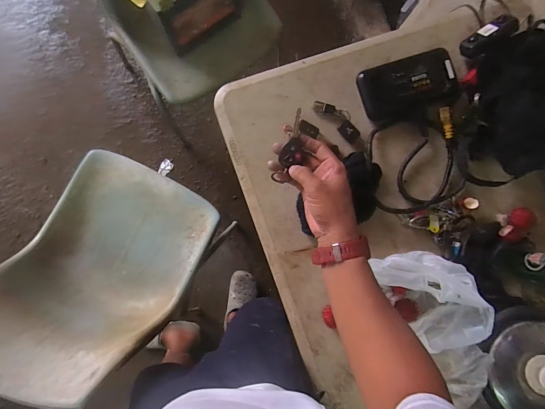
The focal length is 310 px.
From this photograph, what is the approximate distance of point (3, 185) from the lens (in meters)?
1.256

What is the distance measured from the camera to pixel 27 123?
4.225 ft

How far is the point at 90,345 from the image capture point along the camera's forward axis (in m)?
0.710

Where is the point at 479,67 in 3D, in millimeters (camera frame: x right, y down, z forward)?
(446, -296, 679)

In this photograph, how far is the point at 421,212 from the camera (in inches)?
26.83

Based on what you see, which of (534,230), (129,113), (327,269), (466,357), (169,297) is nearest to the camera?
(327,269)

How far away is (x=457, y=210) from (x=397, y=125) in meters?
0.229

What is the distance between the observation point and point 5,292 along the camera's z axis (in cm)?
70.3

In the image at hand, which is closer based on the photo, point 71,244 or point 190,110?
point 71,244

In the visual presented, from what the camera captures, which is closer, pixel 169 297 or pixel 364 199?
pixel 364 199

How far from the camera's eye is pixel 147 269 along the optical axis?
92.4 cm

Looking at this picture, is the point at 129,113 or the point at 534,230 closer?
the point at 534,230

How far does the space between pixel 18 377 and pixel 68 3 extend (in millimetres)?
1504

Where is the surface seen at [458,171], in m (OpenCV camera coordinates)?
(0.403, -0.072, 0.684)

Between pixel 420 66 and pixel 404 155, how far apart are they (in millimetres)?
189

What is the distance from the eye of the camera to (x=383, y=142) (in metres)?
0.689

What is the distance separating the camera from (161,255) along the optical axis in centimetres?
94.0

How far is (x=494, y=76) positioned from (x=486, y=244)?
1.161 ft

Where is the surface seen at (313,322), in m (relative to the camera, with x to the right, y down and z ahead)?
(0.082, 0.238, 0.630)

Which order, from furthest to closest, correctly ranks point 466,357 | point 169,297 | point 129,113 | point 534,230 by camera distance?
point 129,113 → point 169,297 → point 534,230 → point 466,357

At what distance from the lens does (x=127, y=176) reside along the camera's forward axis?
930 millimetres

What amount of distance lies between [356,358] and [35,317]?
730 millimetres

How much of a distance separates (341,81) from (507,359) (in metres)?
0.640
